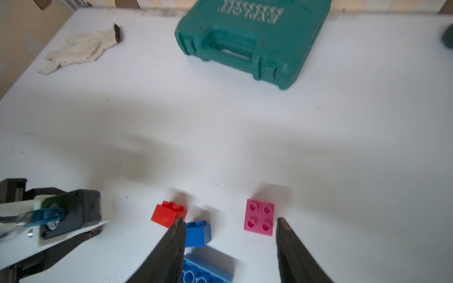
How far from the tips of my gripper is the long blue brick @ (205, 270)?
128 millimeters in a straight line.
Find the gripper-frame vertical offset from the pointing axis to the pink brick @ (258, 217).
Move 67 millimeters down.
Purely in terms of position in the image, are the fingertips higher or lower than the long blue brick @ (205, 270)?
In the image, the fingertips appear higher than the long blue brick @ (205, 270).
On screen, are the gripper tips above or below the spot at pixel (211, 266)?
The gripper tips appear above the spot at pixel (211, 266) in the frame.
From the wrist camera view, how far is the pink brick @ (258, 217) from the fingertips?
97 millimeters, roughly.
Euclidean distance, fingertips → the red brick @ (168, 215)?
Something like 136 millimeters.
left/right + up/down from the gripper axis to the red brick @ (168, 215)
It's 78 millimeters left and 82 millimeters down.
